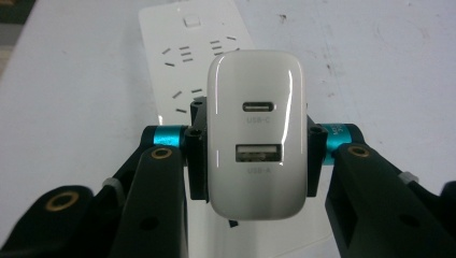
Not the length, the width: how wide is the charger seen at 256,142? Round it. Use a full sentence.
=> A grasp on the charger seen at 256,142 requires a jaw opening of about 0.03 m.
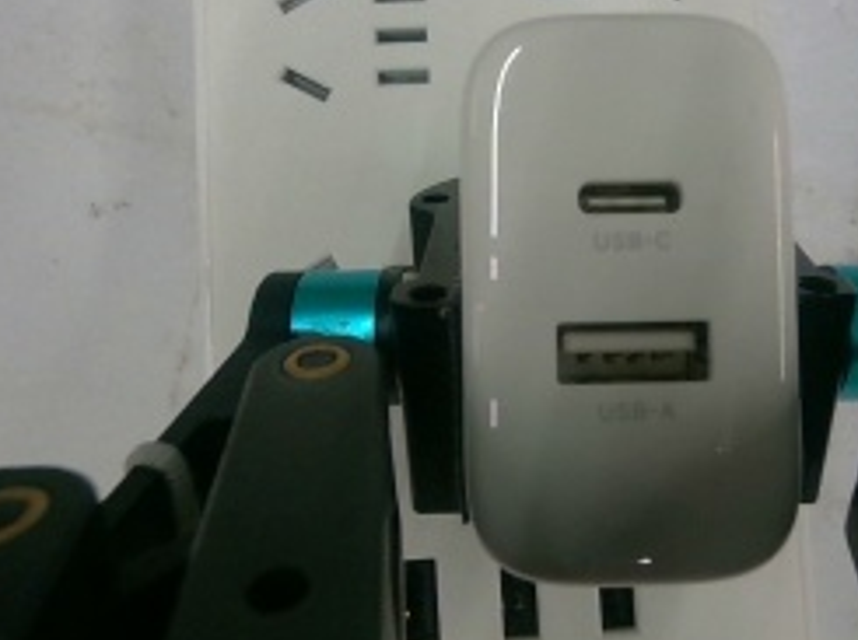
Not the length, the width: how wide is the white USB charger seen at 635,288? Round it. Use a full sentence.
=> A grasp on the white USB charger seen at 635,288 requires a jaw opening of about 0.03 m.
